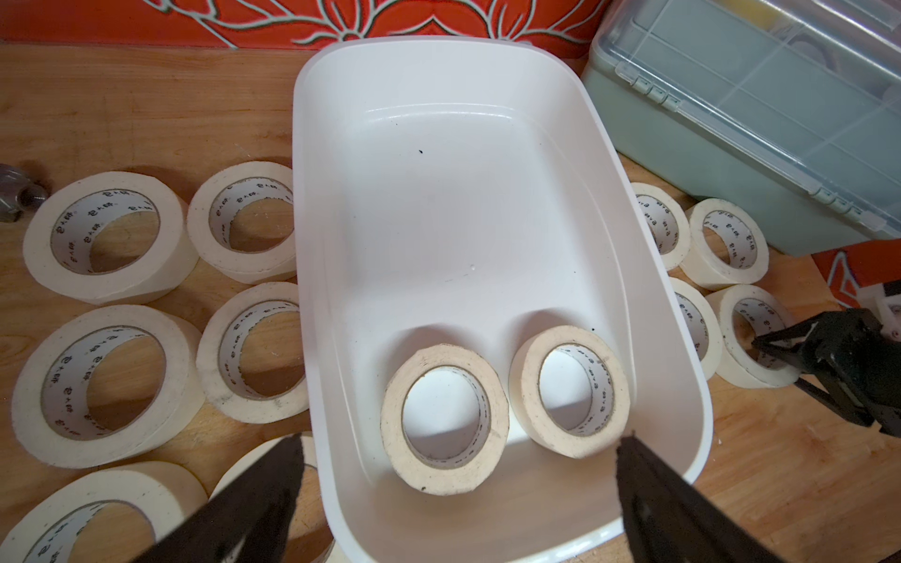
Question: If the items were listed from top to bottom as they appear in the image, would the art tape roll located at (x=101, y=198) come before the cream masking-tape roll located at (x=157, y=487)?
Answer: yes

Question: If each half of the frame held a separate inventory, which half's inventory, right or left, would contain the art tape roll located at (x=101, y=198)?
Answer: left

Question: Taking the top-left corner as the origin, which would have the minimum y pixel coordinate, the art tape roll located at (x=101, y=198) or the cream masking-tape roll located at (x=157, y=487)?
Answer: the art tape roll

